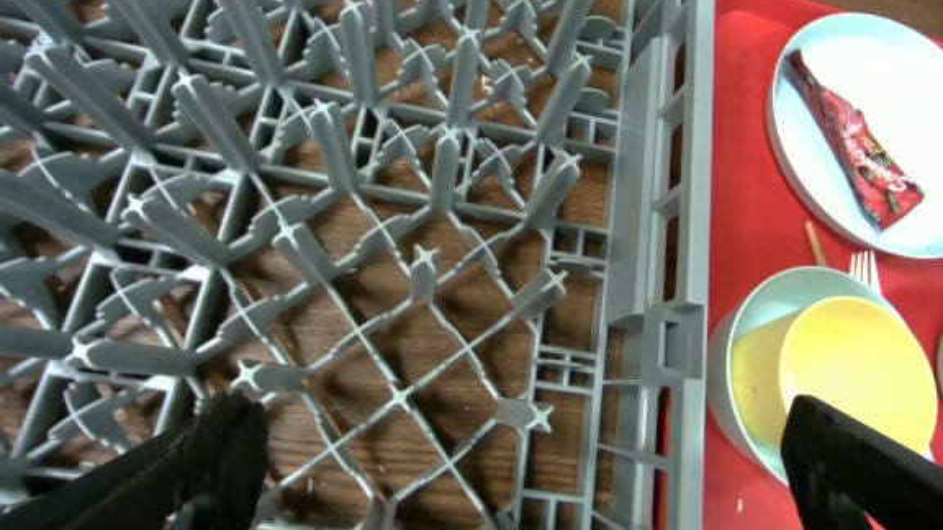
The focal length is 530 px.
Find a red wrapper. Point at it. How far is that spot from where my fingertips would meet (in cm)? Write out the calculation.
Where the fingertips would meet: pixel (519, 425), depth ~ 9.5 cm
Red wrapper: pixel (889, 193), depth ~ 35.5 cm
Ahead = object depth - fingertip depth = 35.5 - 9.5 = 26.0 cm
Right of the fingertips ~ 24.7 cm
Down from the fingertips ~ -6.3 cm
Total distance = sqrt(ahead**2 + right**2 + down**2) = sqrt(26.0**2 + 24.7**2 + (-6.3)**2) = 36.4 cm
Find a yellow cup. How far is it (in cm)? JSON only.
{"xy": [839, 352], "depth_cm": 23.4}
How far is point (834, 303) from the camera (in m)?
0.24
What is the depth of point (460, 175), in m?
0.30
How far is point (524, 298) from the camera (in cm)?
26.1
